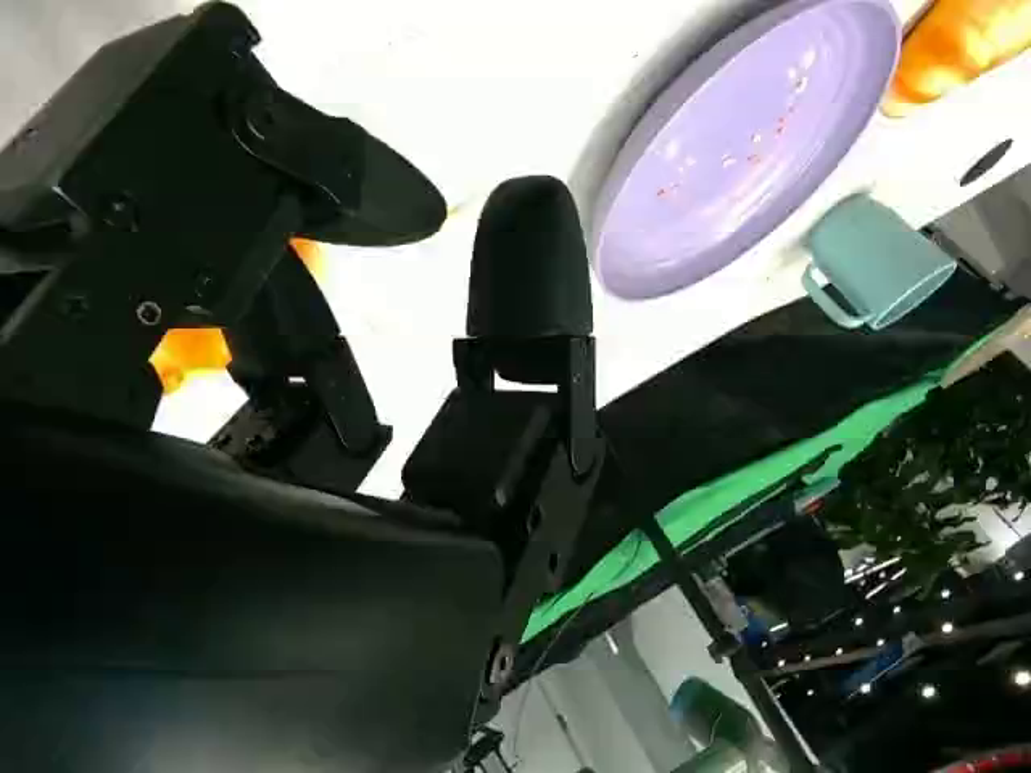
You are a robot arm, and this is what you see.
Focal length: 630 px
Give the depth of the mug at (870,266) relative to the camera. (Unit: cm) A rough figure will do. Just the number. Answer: 50
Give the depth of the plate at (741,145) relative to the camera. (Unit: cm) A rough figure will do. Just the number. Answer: 36
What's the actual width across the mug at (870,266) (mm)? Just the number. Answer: 116
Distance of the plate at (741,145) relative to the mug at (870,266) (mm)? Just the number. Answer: 212
